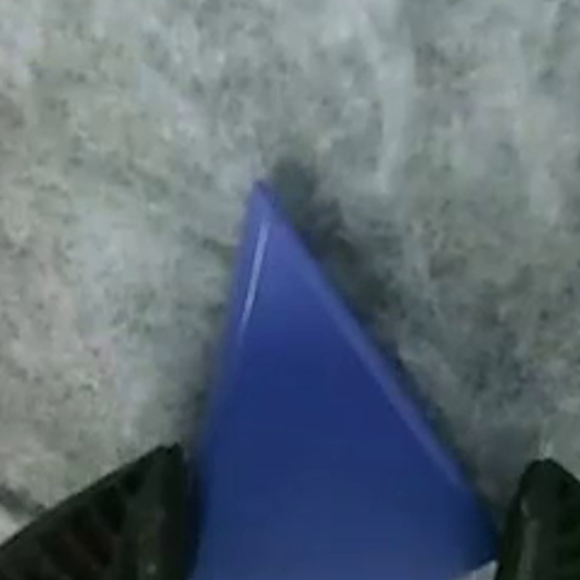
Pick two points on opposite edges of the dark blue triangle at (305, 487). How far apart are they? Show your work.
Real size ≈ 3.1 cm
Endpoints: (197, 467), (488, 523)
Size in the image = √((488 − 197)² + (523 − 467)²) = 296 px
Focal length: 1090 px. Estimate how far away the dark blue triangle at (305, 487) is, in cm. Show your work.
Distance = focal length × real size / size in the image = 1090 × 3.1 / 296 = 11.4 cm
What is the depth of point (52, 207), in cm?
11.2
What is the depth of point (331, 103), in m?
0.109
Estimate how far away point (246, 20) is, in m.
0.106
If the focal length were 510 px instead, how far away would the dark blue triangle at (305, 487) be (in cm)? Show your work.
Distance = focal length × real size / size in the image = 510 × 3.1 / 296 = 5.3 cm
